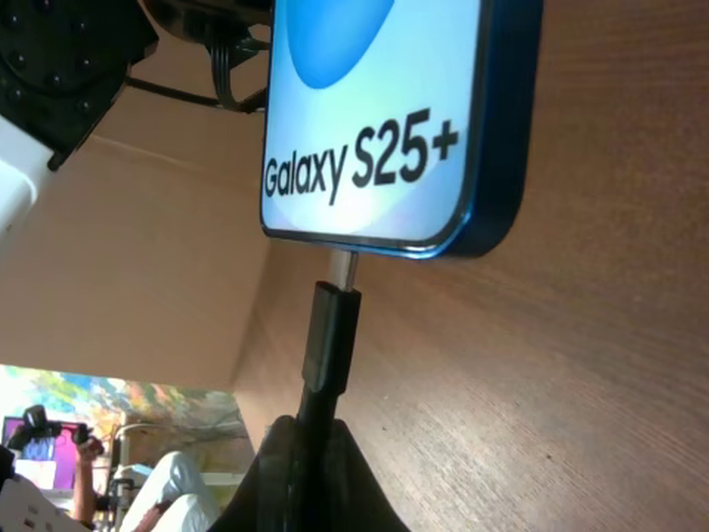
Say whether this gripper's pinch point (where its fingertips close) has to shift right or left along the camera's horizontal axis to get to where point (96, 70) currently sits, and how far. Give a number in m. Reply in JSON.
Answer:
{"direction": "left", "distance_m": 0.100}

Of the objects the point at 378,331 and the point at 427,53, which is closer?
the point at 427,53

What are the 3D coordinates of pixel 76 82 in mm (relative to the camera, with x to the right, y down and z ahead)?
(-116, -77, 190)

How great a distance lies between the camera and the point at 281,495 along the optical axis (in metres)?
0.062

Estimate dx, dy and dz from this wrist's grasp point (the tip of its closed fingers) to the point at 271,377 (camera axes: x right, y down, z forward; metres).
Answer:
(-0.120, 0.135, 0.626)

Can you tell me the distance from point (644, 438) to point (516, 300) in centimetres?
11.7

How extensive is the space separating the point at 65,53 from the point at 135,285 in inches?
25.68

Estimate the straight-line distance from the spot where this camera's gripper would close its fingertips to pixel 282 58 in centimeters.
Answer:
8.4

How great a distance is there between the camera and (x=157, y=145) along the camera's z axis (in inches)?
28.61

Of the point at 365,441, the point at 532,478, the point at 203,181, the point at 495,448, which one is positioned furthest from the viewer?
the point at 203,181

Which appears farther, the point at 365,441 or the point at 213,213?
the point at 213,213

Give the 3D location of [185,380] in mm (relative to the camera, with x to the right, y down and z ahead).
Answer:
(-312, 211, 861)

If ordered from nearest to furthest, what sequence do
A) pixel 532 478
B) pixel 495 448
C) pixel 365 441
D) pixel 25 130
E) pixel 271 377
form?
1. pixel 25 130
2. pixel 532 478
3. pixel 495 448
4. pixel 365 441
5. pixel 271 377

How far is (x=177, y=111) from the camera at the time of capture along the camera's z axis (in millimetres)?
725

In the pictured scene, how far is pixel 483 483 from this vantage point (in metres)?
0.342

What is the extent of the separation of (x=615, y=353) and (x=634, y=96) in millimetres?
157

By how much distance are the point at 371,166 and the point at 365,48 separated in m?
0.020

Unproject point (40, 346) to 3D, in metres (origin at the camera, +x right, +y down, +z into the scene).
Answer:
(-0.513, 0.132, 0.743)

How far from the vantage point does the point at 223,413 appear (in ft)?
7.192

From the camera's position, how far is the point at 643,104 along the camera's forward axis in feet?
0.980

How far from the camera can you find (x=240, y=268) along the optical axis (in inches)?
33.14

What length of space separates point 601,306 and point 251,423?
23.80 inches

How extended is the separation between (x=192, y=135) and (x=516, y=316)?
0.596 metres

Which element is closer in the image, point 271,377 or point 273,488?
point 273,488

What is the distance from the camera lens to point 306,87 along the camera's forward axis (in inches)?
3.76

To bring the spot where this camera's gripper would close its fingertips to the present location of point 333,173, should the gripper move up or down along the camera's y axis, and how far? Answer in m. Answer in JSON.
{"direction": "up", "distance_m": 0.050}

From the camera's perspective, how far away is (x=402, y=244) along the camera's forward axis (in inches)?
2.55
